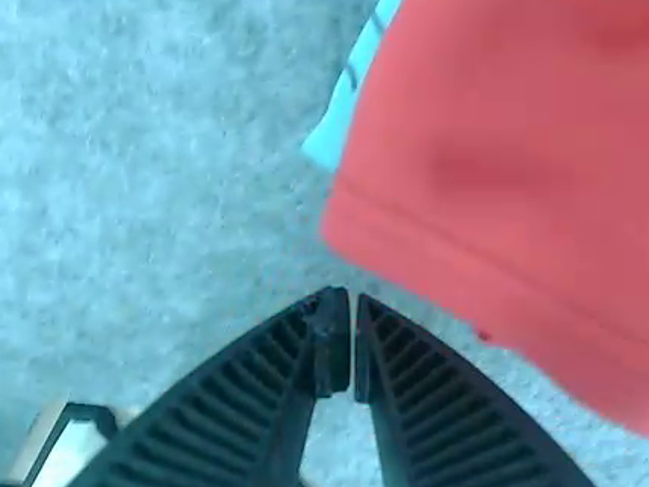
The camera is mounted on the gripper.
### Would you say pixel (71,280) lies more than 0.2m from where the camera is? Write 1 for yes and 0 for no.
1

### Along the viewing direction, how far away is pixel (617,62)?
About 12cm.

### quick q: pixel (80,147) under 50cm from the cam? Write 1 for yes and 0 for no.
1

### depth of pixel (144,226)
About 23cm.

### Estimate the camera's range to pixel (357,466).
About 28cm.

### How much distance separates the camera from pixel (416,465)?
About 9cm.

